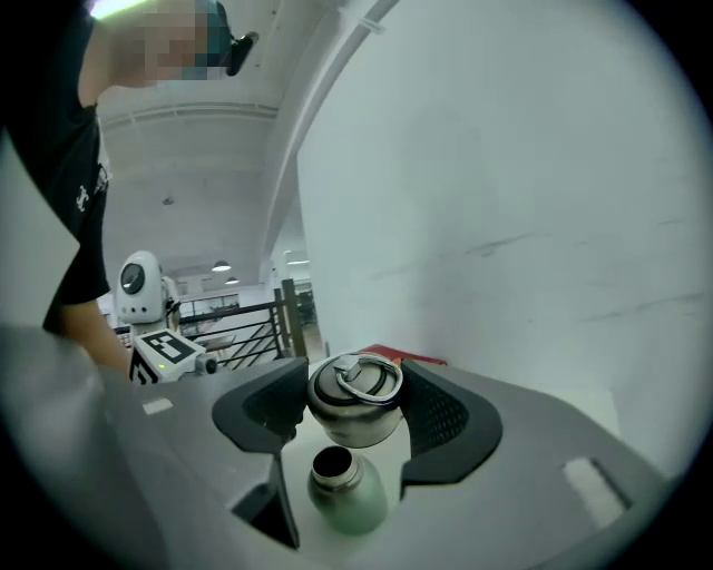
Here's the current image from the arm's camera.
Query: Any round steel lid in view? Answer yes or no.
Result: yes
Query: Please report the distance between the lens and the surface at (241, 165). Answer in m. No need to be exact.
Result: 2.5 m
